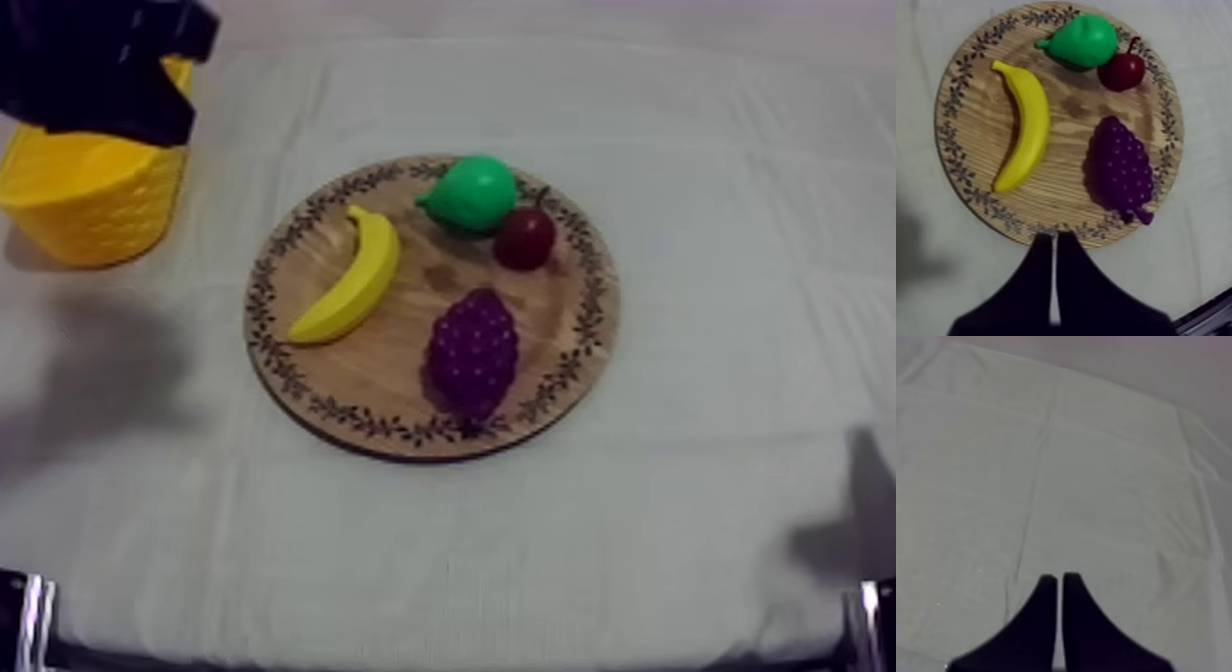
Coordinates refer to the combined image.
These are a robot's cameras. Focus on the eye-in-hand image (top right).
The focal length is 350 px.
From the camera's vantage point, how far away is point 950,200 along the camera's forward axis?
1.264ft

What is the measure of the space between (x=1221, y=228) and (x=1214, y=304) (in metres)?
0.12

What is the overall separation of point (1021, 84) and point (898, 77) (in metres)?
0.15

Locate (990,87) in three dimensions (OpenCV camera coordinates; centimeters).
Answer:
(-8.8, -9.9, 40.9)

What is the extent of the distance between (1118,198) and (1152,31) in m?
0.27

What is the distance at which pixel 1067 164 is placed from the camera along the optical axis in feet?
1.40

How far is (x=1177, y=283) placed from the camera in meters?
0.46

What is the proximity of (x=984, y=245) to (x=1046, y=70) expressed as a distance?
231mm

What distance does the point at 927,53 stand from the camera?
39.1 cm

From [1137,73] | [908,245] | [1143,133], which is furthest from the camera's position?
[1143,133]

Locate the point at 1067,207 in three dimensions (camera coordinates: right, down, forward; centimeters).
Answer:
(0.5, 4.8, 41.7)

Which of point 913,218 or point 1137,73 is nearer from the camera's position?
point 913,218

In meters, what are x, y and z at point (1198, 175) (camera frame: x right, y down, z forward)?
(0.199, 0.011, 0.484)

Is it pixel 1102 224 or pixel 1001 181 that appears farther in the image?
pixel 1102 224

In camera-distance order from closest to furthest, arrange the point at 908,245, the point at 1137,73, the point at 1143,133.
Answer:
the point at 908,245 < the point at 1137,73 < the point at 1143,133

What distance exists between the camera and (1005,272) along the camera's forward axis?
0.40 meters

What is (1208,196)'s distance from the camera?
0.49m

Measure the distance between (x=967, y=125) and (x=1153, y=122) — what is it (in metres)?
0.25

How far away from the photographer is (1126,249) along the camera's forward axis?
1.445 feet

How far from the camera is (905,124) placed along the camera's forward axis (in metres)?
0.38

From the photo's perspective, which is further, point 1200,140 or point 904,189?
point 1200,140

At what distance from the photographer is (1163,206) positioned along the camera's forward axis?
1.514 ft

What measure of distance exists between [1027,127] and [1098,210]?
0.443 feet
